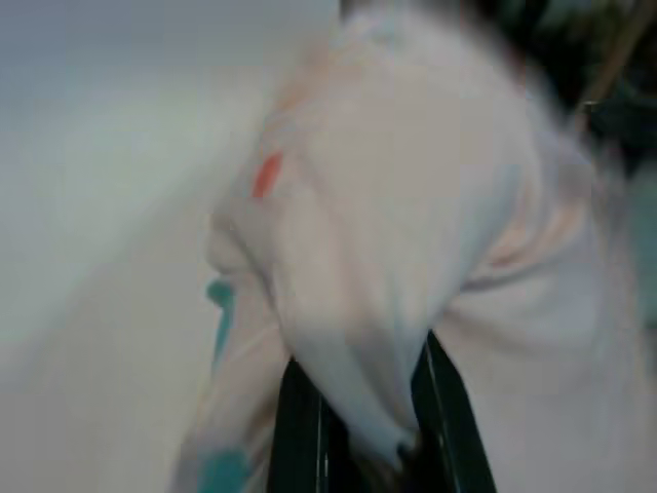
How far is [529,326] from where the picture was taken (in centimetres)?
12.0

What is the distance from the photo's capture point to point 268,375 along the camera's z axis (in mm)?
77

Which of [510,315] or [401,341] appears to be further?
[510,315]

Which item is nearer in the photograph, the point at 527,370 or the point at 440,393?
the point at 440,393

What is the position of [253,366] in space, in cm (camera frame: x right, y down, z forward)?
(-1.6, 2.3, 8.3)

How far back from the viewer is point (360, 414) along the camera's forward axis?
0.067 m

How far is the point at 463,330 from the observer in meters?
0.113

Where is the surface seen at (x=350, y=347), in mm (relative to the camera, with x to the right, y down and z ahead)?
(3, 16, 68)

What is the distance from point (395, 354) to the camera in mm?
68

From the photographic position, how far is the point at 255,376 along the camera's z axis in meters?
0.081

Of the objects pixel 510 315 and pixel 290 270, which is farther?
pixel 510 315

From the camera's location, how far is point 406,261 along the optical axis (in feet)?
0.252

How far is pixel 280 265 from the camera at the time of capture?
0.259 ft

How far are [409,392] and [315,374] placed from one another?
0.015 m

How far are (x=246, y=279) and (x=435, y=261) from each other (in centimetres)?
5.0

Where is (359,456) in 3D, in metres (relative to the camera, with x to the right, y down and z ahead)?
(0.005, 0.035, 0.069)

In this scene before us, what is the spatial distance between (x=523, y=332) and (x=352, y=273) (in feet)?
0.236

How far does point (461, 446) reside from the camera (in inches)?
2.49

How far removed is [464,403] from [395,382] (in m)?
0.012
